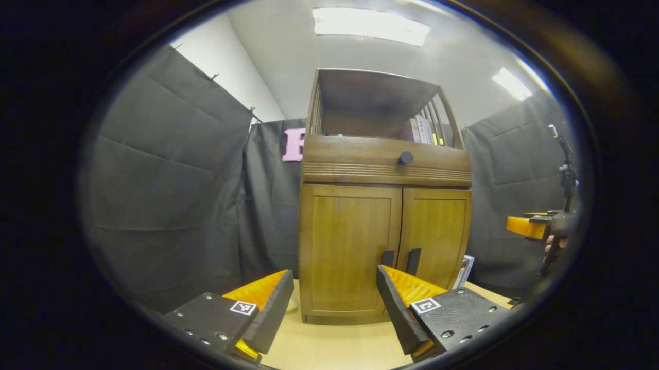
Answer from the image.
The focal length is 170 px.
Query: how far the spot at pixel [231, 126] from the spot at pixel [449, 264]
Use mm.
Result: 1670 mm
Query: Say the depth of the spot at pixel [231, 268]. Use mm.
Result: 1010 mm
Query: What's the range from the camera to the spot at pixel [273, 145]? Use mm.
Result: 1385 mm
